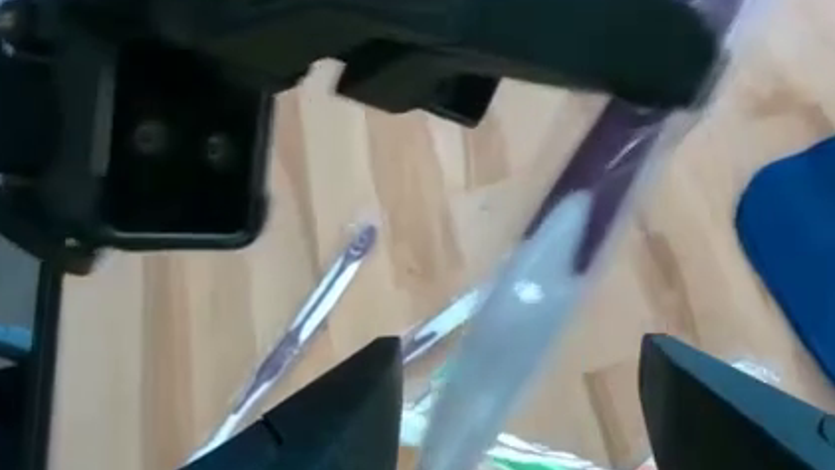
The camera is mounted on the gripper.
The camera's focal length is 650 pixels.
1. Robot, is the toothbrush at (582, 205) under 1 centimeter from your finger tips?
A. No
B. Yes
A. No
